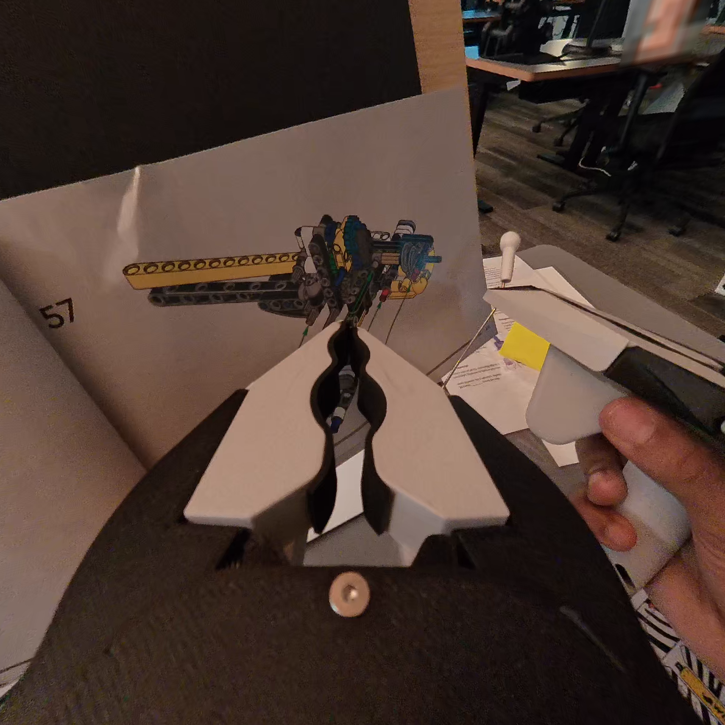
Not the pixel distance, the real one: how far is the point at <129, 313> from the point at <437, 426>, in millimetres? Roughly 94 mm
Quick one: depth of the point at <709, 270>, in millimetres? Roughly 1759 mm
Is the point at <517, 347> less than 800 mm from the camera? Yes
Pick the farther one: the point at <724, 223> or the point at <20, 278>. The point at <724, 223>
